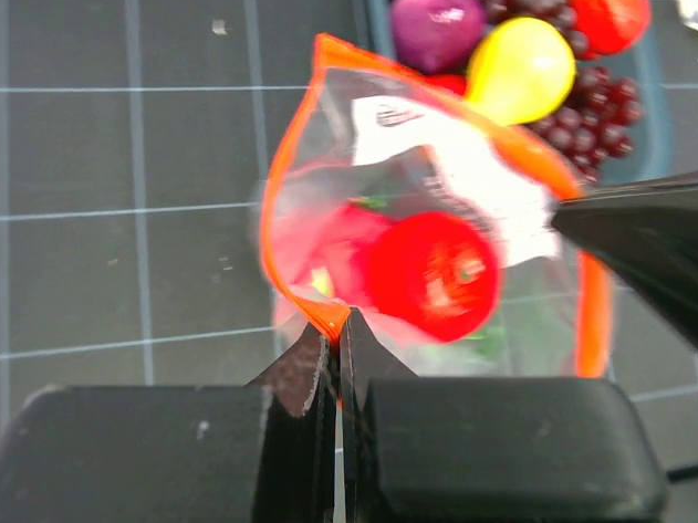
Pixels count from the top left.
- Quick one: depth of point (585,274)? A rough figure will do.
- 0.19 meters.
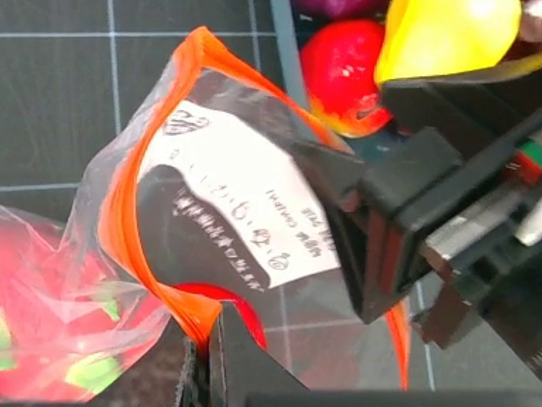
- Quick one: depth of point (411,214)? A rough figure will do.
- 0.13 meters.
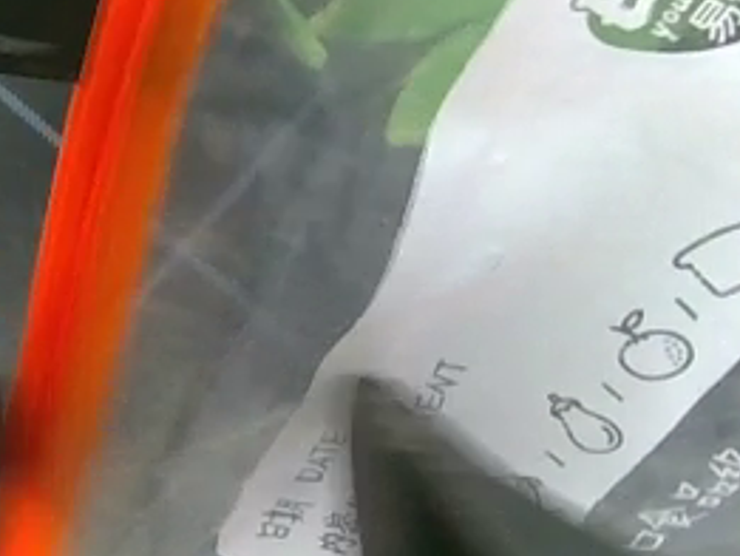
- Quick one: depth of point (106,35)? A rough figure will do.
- 0.10 meters.
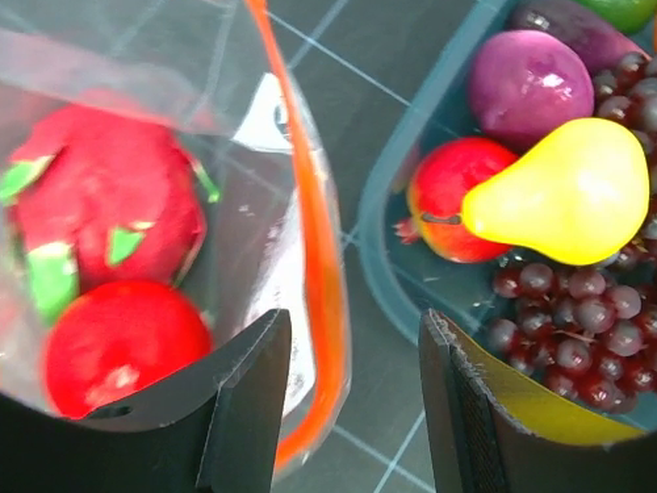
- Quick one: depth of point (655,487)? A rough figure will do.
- 0.04 meters.
